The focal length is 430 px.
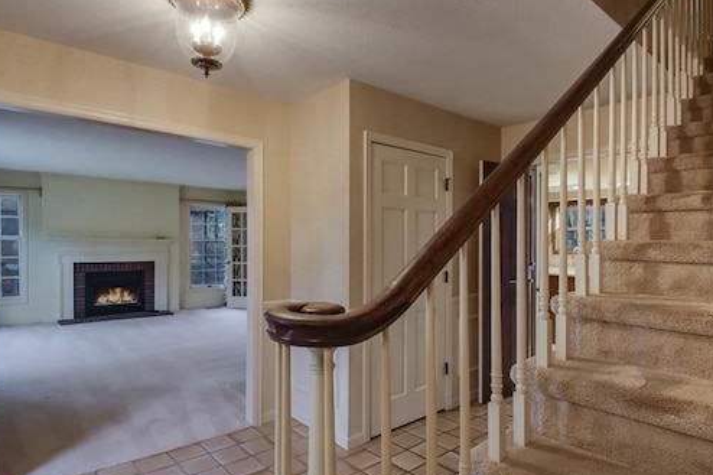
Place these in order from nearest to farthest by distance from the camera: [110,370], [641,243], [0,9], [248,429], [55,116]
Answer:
1. [641,243]
2. [0,9]
3. [55,116]
4. [248,429]
5. [110,370]

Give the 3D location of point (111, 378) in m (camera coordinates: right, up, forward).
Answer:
(-2.21, -1.29, 3.98)

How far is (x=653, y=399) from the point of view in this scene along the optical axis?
3.68 ft

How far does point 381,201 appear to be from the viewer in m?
2.91

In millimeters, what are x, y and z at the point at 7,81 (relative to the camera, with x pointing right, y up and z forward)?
(-1727, 771, 2238)

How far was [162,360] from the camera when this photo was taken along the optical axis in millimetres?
4615

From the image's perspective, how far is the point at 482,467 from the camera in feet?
3.93

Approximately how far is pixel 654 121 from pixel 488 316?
1745 millimetres

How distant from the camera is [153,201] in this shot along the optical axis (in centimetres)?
776

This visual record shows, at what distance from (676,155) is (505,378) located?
2.05m

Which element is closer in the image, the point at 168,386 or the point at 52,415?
the point at 52,415

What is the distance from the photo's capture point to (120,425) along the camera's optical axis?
297 cm

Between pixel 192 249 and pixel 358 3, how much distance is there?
23.8 feet

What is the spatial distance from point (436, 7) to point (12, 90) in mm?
2114

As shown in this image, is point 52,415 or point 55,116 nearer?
point 55,116

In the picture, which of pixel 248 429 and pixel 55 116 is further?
pixel 248 429

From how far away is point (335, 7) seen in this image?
1943mm

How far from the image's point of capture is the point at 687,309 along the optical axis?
1319 millimetres

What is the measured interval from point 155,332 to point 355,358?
4273mm

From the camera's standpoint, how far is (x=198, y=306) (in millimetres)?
8240

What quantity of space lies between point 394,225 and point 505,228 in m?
1.09

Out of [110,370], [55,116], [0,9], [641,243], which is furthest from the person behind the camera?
[110,370]

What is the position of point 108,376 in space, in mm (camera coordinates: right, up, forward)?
(-2287, -1291, 4063)
